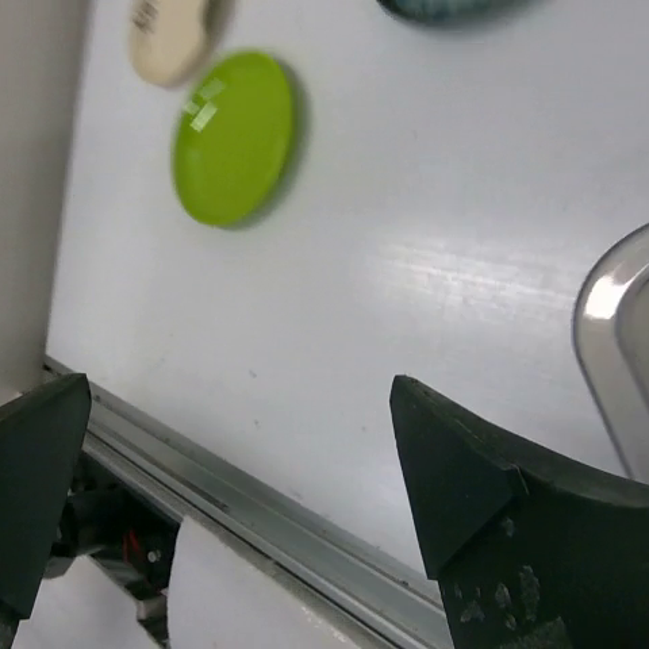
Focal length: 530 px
The gripper must shift which way to line up with the lime plate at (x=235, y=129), left or right?
a: left
b: right
a

Distance from the jaw tips to the lime plate along the approach axis?
a: 68.6 centimetres
b: 35.3 centimetres
b

